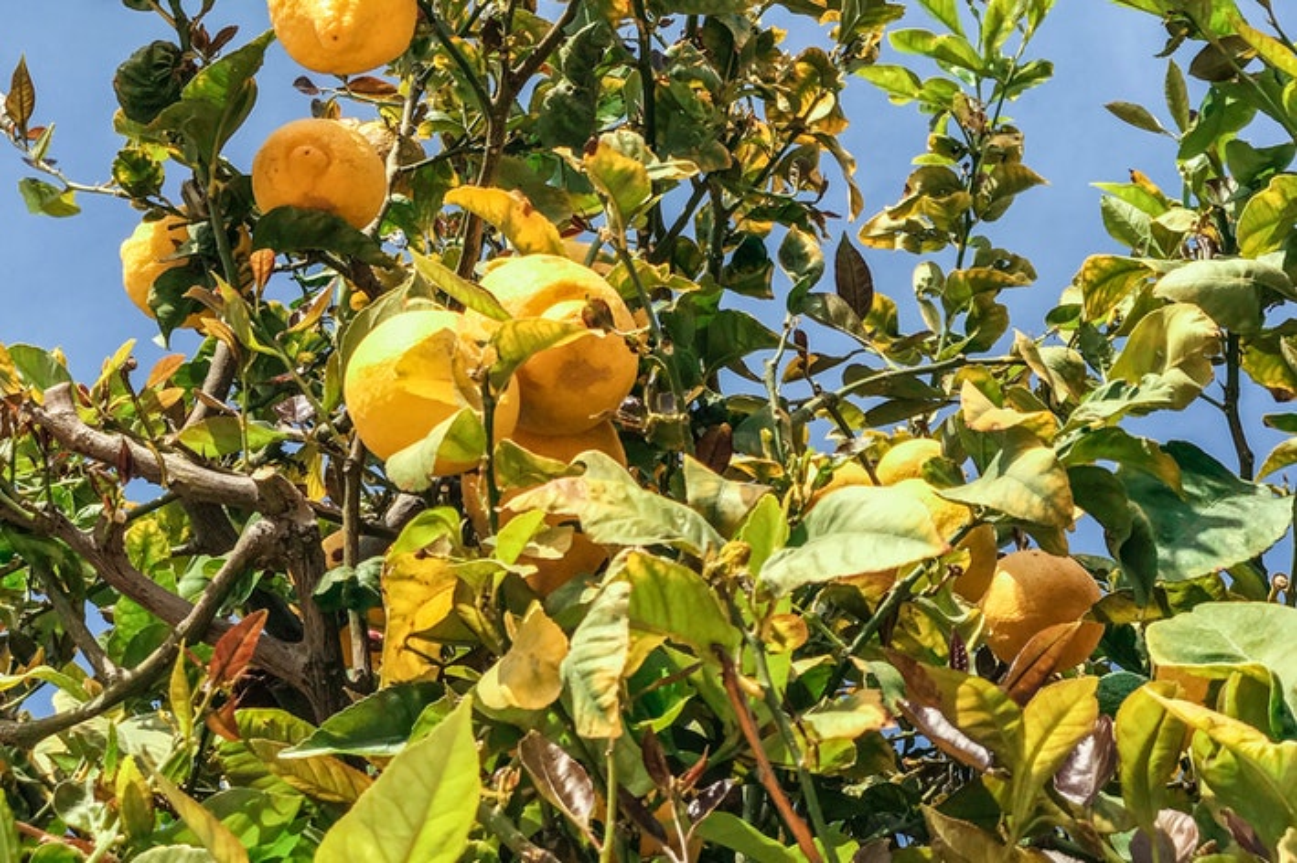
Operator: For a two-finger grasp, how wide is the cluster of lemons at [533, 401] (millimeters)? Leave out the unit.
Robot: 131
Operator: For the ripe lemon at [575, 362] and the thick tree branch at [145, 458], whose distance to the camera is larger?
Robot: thick tree branch
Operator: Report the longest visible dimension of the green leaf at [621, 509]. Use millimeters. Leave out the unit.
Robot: 77
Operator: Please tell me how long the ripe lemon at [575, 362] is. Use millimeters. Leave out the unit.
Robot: 82
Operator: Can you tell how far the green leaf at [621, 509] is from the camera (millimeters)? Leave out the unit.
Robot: 830
